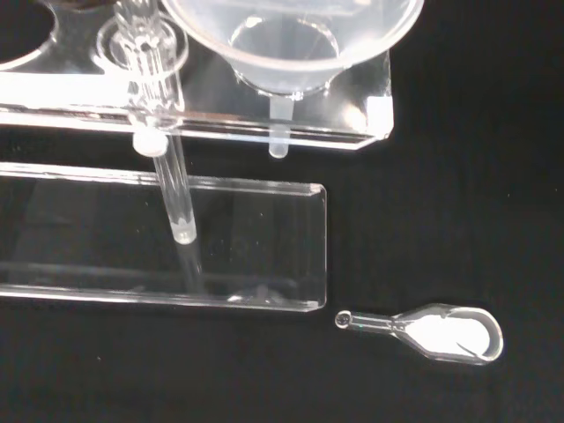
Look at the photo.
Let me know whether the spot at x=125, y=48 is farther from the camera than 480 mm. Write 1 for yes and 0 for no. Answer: 0
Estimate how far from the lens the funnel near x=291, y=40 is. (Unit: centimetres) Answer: Around 20.7 cm.
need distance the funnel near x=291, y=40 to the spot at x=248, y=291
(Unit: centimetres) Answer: Around 19.9 cm.
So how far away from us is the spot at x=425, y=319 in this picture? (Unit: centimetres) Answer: Around 35.7 cm.
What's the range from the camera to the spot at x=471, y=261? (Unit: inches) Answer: Around 15.3 in.
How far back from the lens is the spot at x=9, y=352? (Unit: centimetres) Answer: Around 33.5 cm.
